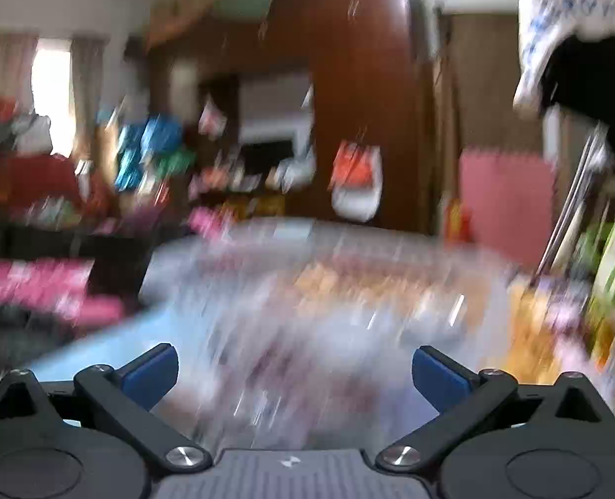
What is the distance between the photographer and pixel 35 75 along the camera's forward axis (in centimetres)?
255.3

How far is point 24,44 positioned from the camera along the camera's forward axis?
2.332 meters

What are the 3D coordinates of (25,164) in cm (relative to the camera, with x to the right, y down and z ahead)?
(-225.5, -71.0, 227.5)

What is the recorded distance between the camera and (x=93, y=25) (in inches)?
114.45

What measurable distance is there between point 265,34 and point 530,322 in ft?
8.860

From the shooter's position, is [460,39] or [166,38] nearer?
[460,39]

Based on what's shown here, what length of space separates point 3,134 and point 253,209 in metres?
2.252

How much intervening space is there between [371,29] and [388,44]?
0.564 ft

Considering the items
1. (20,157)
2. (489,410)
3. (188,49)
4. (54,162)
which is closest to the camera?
(489,410)

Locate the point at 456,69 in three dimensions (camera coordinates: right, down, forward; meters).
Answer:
(1.132, -1.369, 2.401)

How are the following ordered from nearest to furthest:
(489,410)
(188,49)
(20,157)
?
(489,410)
(20,157)
(188,49)

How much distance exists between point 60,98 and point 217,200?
79.04 inches

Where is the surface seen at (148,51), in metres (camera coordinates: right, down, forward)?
(-1.640, -2.086, 3.212)

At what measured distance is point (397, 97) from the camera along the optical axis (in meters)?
2.211

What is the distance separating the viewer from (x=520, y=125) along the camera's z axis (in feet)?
7.487

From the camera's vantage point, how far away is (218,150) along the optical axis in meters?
3.241

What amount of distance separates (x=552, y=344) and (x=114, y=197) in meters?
3.610

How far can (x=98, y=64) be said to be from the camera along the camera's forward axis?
3.086 metres

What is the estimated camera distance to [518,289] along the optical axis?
3.462 ft

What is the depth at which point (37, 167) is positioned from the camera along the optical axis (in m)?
2.386

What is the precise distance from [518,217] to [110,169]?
358.0 centimetres

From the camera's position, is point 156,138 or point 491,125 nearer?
point 491,125

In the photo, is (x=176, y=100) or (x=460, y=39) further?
(x=176, y=100)
